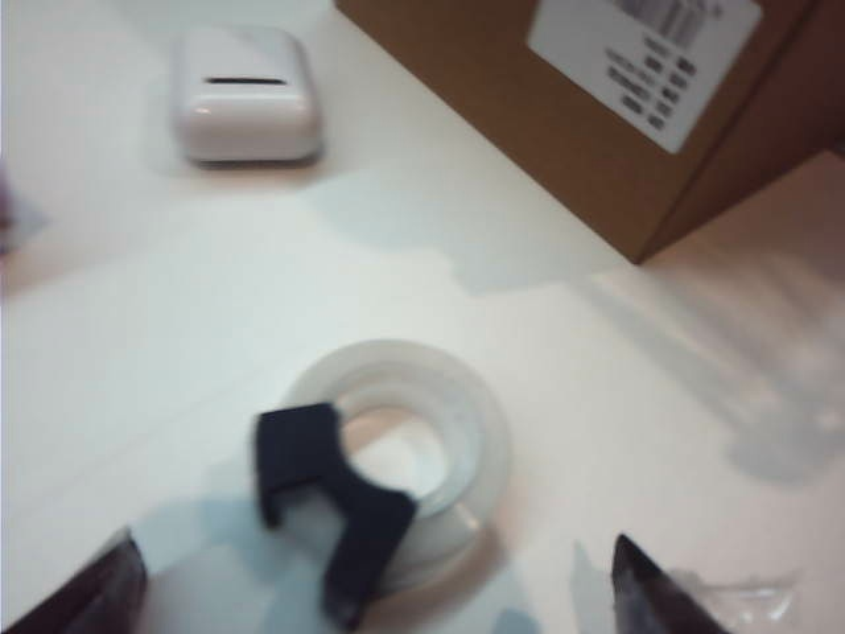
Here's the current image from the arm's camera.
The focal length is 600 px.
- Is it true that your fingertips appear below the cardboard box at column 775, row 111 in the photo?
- Yes.
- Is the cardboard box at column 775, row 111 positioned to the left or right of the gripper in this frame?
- That's right.
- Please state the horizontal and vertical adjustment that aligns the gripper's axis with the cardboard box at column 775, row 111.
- Move the gripper 0.099 m right and 0.050 m up.
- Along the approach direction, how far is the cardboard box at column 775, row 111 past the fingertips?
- About 0.102 m.
